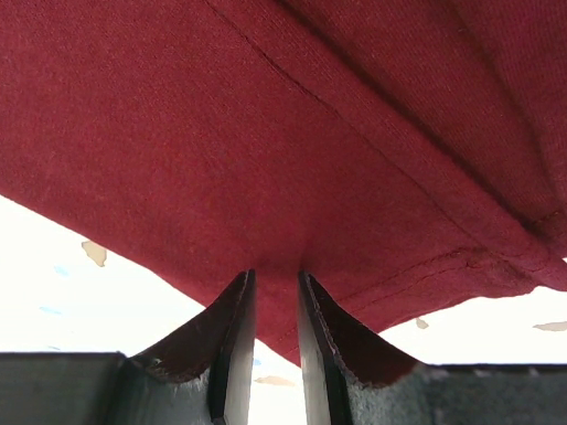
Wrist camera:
### quick q: the red cloth near [248, 99] under 8.2 cm from the cam?
No

### Checking: how far is the spot at [429, 126] from my camera right now?
The camera is 10.4 cm from the spot at [429, 126].

### Taking 8.9 cm as the threshold, is the spot at [527, 352] beyond it from the camera?
Yes

